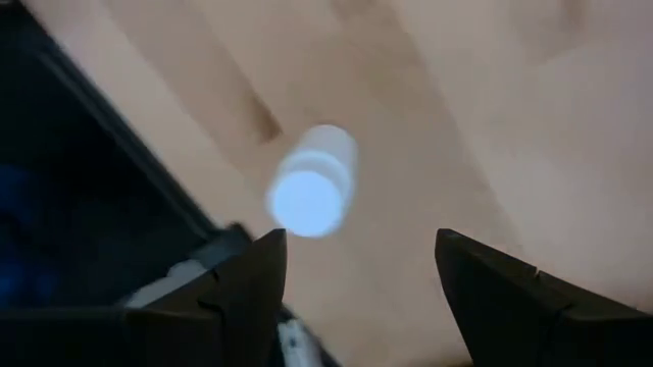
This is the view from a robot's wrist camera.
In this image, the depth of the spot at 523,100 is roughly 18 centimeters.
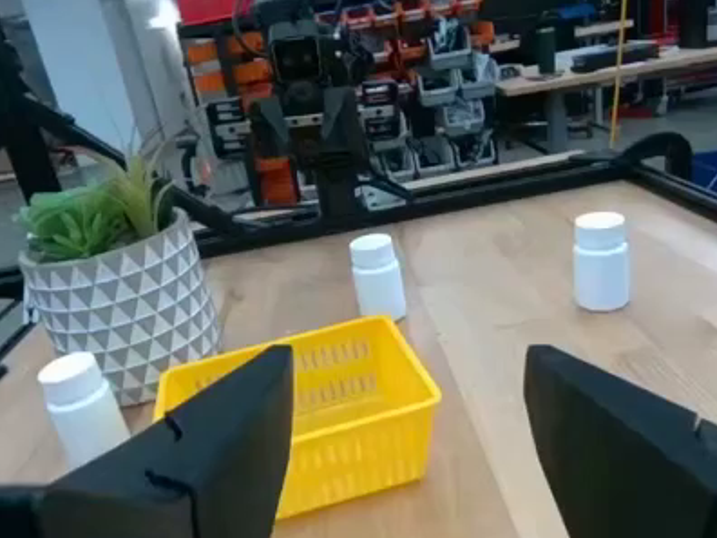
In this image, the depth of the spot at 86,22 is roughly 482 centimeters.
